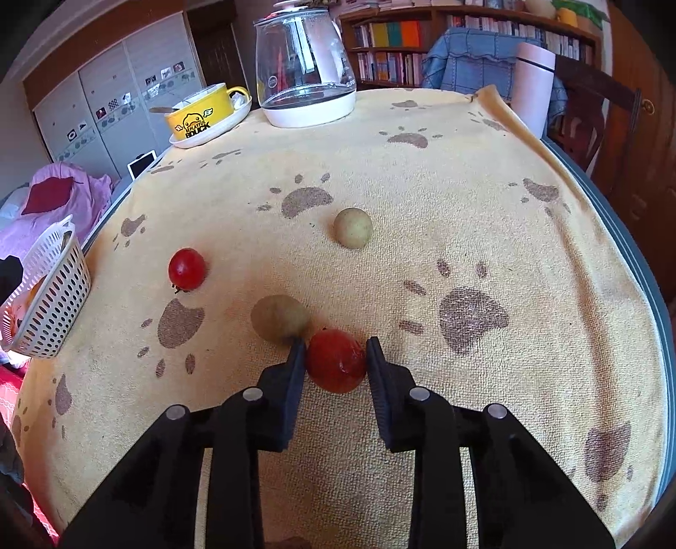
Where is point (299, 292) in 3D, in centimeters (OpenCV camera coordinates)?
(-2.2, 0.9, 15.8)

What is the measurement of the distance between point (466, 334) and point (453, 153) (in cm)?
20.1

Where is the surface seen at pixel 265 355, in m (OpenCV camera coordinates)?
(-0.039, 0.043, 0.136)

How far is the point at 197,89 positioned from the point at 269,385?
12.393ft

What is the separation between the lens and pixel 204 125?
0.36 metres

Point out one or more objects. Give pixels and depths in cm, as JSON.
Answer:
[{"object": "towel", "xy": [422, 190], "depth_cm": 20.2}, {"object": "tomato", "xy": [336, 359], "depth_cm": 10.8}, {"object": "longan", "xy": [279, 317], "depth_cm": 12.6}]

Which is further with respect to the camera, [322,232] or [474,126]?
[474,126]

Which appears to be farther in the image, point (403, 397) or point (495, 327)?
point (495, 327)

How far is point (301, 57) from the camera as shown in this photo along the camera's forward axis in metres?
0.26

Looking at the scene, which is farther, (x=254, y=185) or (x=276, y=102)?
(x=276, y=102)

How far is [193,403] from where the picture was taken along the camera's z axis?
0.12m

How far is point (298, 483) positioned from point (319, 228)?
164mm

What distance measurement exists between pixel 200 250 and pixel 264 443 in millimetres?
178

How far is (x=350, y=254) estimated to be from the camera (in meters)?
0.17

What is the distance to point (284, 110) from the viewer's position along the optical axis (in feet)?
1.01

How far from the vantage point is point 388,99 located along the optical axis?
366 millimetres

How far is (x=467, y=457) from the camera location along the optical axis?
0.289 feet

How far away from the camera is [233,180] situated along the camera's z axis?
0.836 feet
